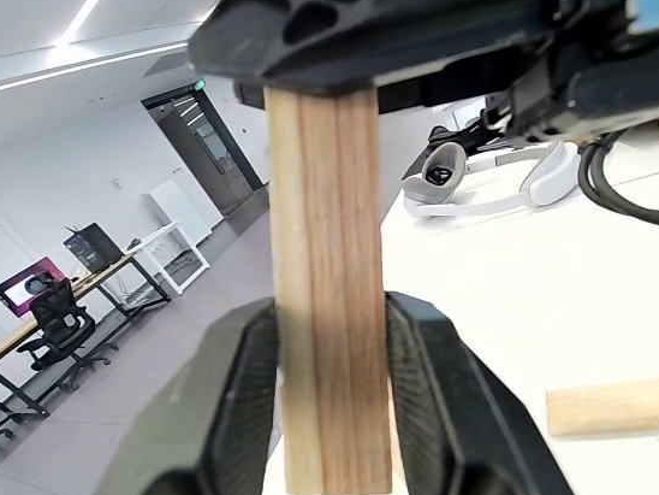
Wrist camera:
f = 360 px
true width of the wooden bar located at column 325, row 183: 2.7 cm
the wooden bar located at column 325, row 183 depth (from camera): 8.8 cm
